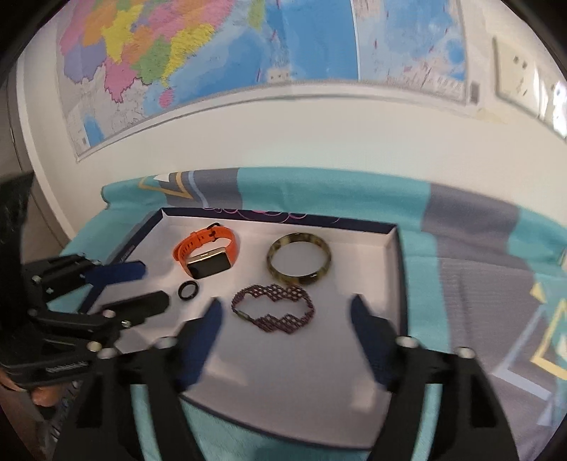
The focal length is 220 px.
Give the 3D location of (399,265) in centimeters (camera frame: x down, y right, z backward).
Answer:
(1.7, 8.8, -15.1)

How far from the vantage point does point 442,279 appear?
6.17 inches

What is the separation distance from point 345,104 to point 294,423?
282 mm

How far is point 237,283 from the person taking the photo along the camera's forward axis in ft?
0.605

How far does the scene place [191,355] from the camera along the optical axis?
0.072 m

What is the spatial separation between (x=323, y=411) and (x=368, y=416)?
1.17 inches

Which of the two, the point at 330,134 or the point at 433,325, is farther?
the point at 330,134

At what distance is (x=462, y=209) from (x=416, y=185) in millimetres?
71

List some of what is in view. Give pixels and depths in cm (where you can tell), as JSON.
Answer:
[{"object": "purple bracelet", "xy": [274, 312]}, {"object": "bangle", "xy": [299, 264]}, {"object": "map", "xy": [248, 53]}, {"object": "tray", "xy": [354, 390], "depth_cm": 11.2}, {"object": "ring", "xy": [187, 290]}, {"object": "watch", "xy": [205, 255], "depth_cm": 18.4}]

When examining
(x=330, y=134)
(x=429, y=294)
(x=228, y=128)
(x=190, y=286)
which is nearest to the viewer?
(x=429, y=294)

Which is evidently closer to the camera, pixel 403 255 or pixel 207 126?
pixel 403 255

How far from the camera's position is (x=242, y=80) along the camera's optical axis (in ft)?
0.652

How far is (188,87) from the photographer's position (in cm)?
21.5

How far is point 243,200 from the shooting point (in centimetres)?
28.3

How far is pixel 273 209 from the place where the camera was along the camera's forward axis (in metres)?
0.277

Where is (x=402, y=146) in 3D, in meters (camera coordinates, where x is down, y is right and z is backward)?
(-0.108, 0.130, -0.200)

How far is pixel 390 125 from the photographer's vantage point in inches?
7.50

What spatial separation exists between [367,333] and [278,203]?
21.0 cm
